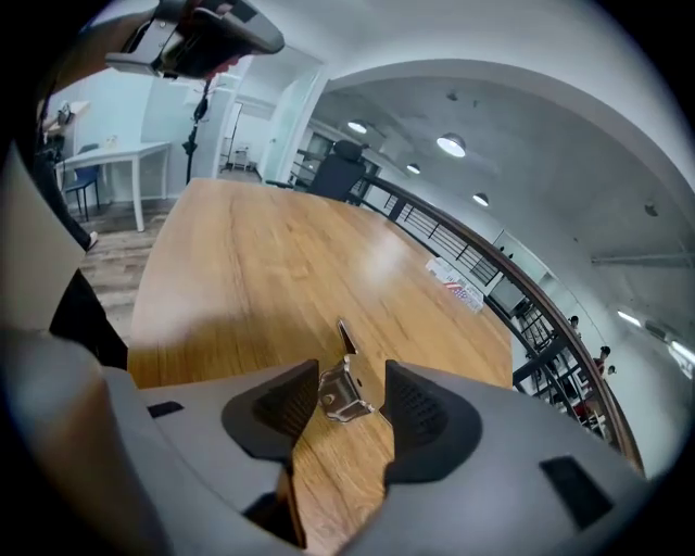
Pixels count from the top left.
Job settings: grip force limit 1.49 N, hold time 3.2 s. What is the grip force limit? 1.49 N
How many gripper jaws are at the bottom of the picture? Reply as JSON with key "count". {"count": 2}
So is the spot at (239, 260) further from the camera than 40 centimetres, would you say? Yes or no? no
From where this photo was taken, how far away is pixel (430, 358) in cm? 25.1
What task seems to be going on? A gripper is picking up or placing a small shiny metal item at a wooden table.
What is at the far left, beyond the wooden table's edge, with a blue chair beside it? A white table
